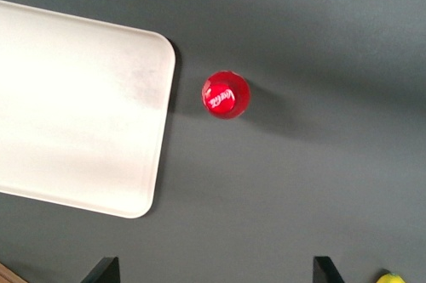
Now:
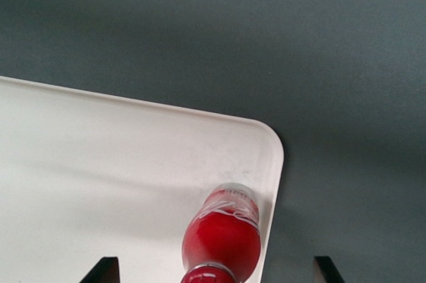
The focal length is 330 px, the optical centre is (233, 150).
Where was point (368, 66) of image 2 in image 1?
out of view
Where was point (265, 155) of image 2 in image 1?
[165, 60]
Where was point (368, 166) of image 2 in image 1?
[237, 69]
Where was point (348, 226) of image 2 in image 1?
hidden
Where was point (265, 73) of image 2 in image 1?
out of view
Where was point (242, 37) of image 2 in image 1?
out of view
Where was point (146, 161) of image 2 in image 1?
[81, 62]
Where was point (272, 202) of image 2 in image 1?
[169, 93]
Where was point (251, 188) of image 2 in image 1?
[155, 83]
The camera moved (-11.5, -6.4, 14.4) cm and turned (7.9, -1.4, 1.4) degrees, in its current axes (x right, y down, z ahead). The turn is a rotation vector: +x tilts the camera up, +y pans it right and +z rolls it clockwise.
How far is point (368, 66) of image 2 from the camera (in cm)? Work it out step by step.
In image 1: out of view, so can't triangulate
Depth: about 30.9 cm
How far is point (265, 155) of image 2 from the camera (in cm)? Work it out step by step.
In image 1: (165, 60)
Lens distortion: small
Corrected for the turn = (165, 60) rotated by (-7.9, 1.4, -1.4) degrees = (174, 109)
Parallax in x = 174 - 265 = -91 px
Pixels from centre = 174 - 233 = -59 px
Depth = (focal length * move right - pixels from centre * move ahead) / parallax = (330 * (-11.5) - (-59) * 14.4) / (-91) = (-3795 - (-849.6)) / (-91) = -2945.4 / (-91) = 32.4 cm
